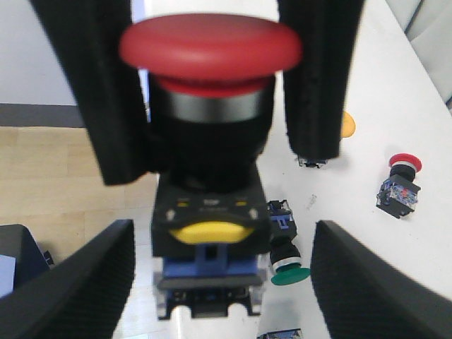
**Question:** For this image, determine the depth of the yellow button located at 205,232. Measure in cm. No need to be exact.
**Answer:** 9 centimeters

**Question:** If you measured the yellow button located at 205,232 with a tape, what would you get along its longest side? Measure in cm. No need to be exact.
**Answer:** 2 centimeters

